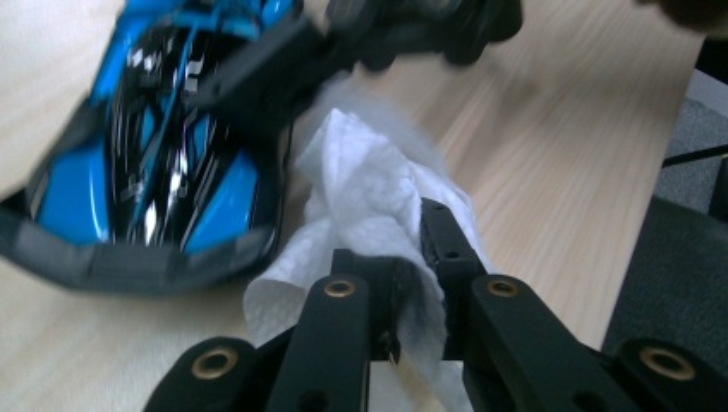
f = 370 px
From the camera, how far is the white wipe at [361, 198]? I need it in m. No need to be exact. 0.08 metres
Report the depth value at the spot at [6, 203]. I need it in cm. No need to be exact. 9 centimetres
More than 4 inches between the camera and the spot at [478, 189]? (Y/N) Y
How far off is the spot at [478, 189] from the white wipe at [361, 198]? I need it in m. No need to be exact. 0.09 metres
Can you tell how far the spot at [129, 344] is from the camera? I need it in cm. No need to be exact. 11 centimetres
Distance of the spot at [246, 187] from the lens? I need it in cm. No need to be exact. 11 centimetres
